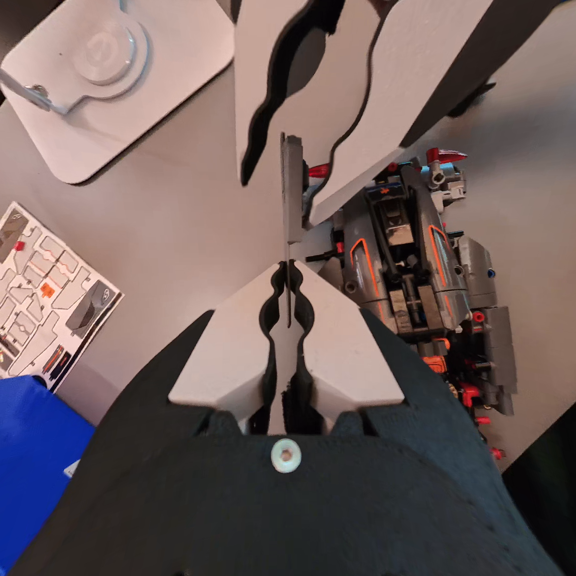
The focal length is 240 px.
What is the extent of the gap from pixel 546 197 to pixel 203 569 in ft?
0.939

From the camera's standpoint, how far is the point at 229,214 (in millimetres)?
222

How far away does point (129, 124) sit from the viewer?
23.4 centimetres

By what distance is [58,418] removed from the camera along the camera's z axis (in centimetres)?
22.0

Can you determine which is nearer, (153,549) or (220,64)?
(153,549)

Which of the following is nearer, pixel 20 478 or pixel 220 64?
pixel 20 478

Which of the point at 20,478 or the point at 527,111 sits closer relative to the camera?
the point at 20,478

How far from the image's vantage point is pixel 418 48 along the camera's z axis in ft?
0.246

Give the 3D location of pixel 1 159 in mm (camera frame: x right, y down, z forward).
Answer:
(-302, -136, 255)

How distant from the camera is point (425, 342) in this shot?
0.469ft

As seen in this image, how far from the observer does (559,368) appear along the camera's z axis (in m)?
0.183

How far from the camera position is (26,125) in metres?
0.248

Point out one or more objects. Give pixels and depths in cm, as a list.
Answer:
- blue bin [37, 452]: 18.5 cm
- sticker sheet [53, 296]: 24.1 cm
- thin grey panel [291, 193]: 12.3 cm

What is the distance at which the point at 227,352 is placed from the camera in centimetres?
7.6

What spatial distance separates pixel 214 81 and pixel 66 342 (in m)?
0.289

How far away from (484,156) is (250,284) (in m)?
0.222

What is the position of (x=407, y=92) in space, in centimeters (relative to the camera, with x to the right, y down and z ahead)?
(4.1, -6.7, 8.2)

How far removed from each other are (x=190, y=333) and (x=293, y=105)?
0.744 feet
